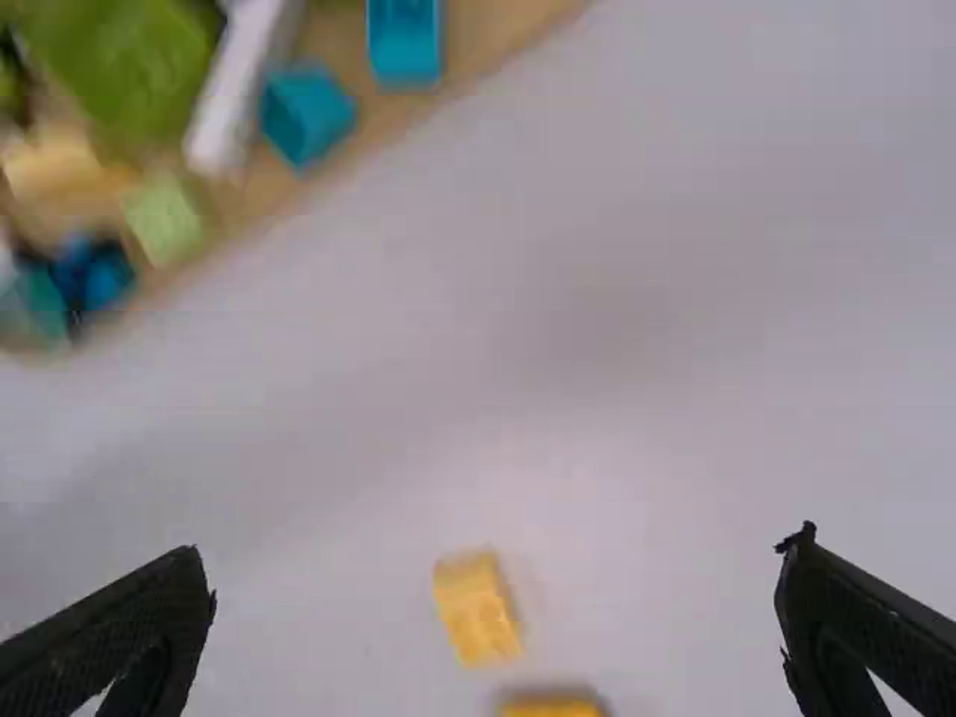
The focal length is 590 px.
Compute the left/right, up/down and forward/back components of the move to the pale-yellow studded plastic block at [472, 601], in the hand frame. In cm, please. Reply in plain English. About 1.0cm left, 16.3cm down and 14.0cm forward.
